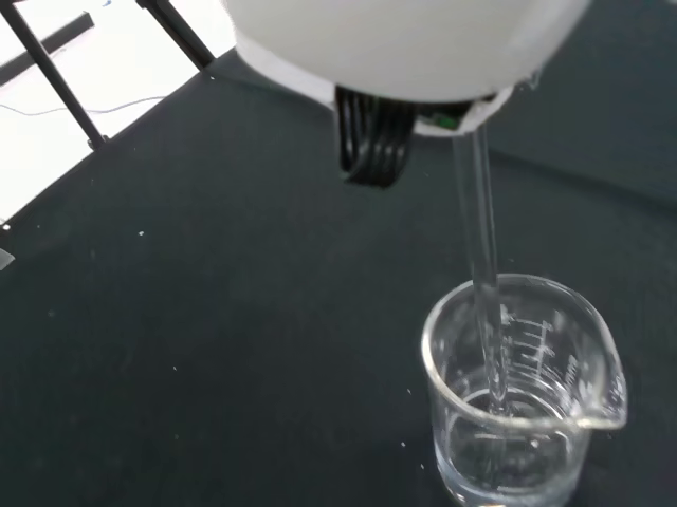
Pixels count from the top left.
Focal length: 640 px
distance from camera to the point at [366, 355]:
35.6 cm
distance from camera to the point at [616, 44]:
51.2 cm
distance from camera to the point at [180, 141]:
51.5 cm
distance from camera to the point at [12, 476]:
34.0 cm
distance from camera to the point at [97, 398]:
36.4 cm
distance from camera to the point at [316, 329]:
37.3 cm
